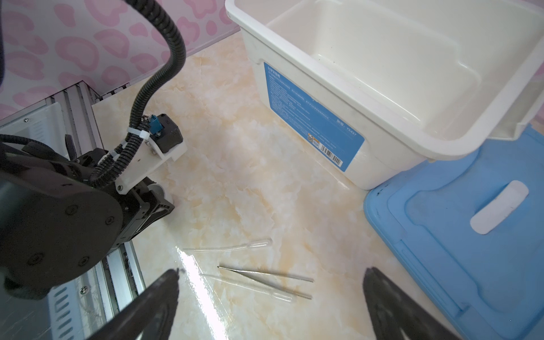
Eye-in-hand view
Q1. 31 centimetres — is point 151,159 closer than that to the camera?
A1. yes

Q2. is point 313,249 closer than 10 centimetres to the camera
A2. no

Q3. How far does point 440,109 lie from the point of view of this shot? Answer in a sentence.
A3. It's about 32.3 centimetres away.

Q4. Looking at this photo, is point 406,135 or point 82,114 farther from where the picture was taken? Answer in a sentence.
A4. That would be point 82,114.

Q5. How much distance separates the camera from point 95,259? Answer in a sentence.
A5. It's 13.9 centimetres away.

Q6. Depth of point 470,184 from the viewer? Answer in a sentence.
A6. It's about 29.7 centimetres away.

